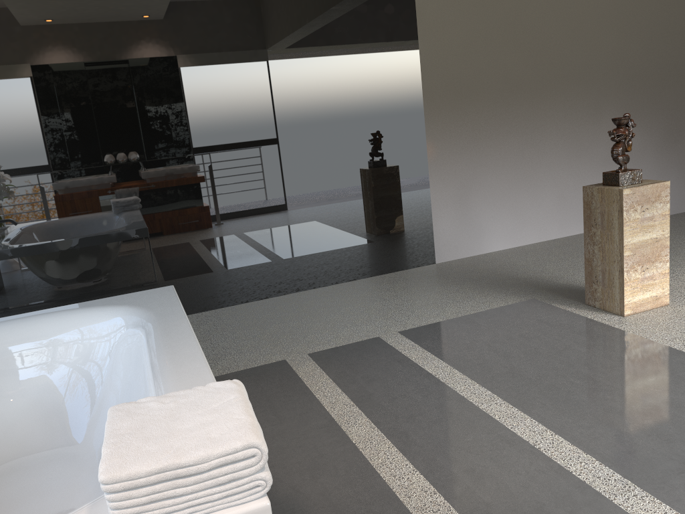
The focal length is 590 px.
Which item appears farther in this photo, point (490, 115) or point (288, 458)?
point (490, 115)

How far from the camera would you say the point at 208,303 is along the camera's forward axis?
419cm

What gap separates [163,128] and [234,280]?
115 centimetres

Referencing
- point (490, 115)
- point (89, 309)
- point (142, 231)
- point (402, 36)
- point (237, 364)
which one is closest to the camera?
point (89, 309)

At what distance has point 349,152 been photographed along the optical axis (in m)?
4.39

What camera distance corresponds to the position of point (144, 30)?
12.3 ft

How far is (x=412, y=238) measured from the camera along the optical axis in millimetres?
4690

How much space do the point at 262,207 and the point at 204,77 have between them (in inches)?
37.7

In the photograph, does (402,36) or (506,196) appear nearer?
(402,36)

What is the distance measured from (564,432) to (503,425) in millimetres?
218

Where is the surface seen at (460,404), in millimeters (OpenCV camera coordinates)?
(490, 637, 2462)

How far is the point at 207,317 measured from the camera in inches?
159

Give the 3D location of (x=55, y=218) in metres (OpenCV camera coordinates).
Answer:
(-1.82, -0.21, 3.75)

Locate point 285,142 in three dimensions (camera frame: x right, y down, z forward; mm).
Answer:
(-405, -766, 4205)

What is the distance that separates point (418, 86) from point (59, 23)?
2.46m

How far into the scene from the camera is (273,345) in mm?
3378

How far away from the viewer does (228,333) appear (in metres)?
3.67

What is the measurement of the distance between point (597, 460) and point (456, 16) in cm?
356

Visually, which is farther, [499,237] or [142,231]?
[499,237]

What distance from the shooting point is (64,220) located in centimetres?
377

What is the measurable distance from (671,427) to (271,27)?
3331mm

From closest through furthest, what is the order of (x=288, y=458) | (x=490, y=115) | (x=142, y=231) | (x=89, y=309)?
(x=288, y=458)
(x=89, y=309)
(x=142, y=231)
(x=490, y=115)

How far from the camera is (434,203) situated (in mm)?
4710
